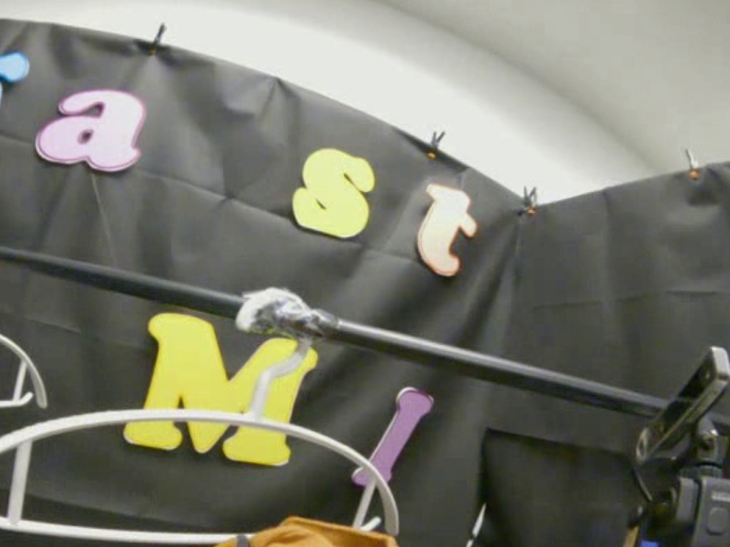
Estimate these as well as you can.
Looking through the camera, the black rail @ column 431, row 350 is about 25.9 cm away.
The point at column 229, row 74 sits 97.2 cm from the camera.
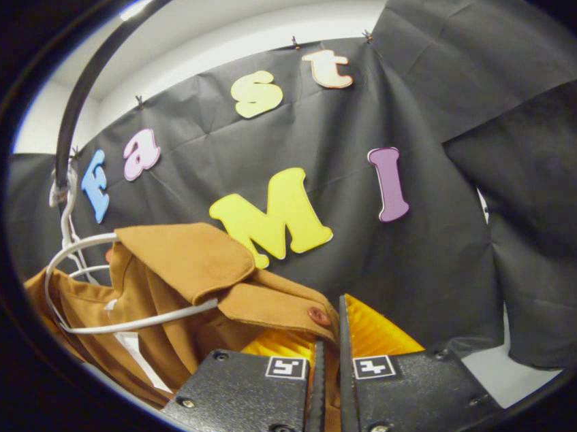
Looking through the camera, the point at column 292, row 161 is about 74.0 cm away.
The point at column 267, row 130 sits 75.0 cm from the camera.
